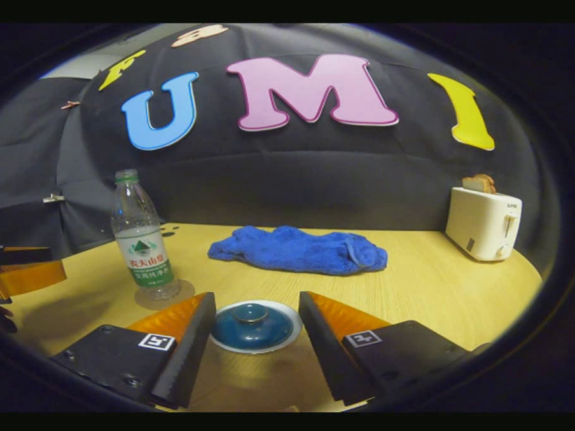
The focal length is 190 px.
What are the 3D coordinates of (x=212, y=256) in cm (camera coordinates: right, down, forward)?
(-15.8, 9.8, 37.8)

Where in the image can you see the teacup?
[252, 326]

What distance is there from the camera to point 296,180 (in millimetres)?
500

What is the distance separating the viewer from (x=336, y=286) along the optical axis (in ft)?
0.871

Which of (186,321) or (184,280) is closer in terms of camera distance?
(186,321)

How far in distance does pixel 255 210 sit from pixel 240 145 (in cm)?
22.4

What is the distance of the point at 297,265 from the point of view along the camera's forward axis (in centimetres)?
32.0

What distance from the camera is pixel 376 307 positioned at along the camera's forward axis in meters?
0.202

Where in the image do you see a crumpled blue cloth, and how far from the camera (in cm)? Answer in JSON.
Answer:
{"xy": [300, 250], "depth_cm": 35.5}

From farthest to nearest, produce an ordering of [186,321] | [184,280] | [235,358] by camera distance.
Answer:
[184,280] → [235,358] → [186,321]

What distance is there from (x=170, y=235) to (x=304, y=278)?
46.6 centimetres

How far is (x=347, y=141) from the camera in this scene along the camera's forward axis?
0.417 m

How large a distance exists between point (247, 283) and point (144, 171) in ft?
1.882

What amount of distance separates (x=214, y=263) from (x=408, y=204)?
20.92 inches

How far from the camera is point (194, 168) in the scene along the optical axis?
526mm

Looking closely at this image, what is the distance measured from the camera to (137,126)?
1.406 feet

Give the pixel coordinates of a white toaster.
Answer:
(483, 223)

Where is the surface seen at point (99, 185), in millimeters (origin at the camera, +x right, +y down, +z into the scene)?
(-714, -166, 454)

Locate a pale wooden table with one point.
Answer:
[437,288]

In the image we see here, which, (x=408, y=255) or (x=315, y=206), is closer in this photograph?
(x=408, y=255)

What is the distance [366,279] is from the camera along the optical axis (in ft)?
0.902
